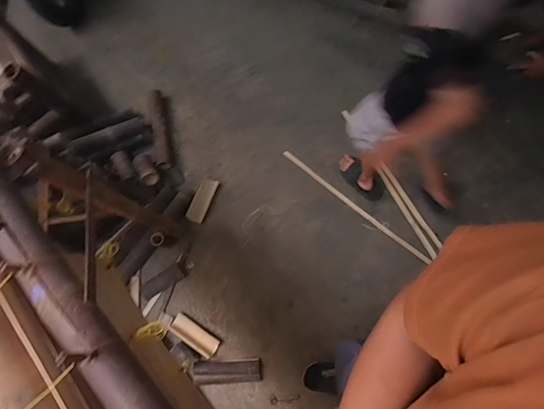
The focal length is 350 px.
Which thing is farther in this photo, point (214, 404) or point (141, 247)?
point (141, 247)

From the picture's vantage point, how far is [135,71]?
189.2 cm

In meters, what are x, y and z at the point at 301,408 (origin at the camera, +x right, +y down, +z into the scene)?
(0.110, 0.763, 1.325)

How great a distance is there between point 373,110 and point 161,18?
1.409 metres

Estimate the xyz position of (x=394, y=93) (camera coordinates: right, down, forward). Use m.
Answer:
(0.351, -0.317, 1.016)

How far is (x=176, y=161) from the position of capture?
1.751m

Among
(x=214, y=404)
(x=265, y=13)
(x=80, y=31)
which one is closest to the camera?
(x=214, y=404)

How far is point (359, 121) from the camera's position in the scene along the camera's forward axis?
1.189 m

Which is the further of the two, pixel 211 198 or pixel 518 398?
pixel 211 198

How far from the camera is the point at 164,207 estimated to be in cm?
155.3

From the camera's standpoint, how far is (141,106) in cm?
176.5

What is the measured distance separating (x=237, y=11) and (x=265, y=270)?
1267 mm

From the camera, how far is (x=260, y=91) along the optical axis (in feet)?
6.050

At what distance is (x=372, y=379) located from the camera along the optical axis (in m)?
0.408

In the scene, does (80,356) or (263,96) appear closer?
(80,356)

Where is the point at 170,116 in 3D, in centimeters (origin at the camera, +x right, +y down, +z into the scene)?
(-53.8, -46.3, 187.4)

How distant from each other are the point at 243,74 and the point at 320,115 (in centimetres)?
45.2

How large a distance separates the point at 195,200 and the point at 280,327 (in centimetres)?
66.2

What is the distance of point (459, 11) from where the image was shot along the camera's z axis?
69.8 cm

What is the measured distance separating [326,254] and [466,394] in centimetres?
131.6

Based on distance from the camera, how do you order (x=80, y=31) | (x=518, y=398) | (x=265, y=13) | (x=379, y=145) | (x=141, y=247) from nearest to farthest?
(x=518, y=398)
(x=379, y=145)
(x=141, y=247)
(x=265, y=13)
(x=80, y=31)

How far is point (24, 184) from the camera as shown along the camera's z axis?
0.738 metres

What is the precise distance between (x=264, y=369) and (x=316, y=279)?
0.415m
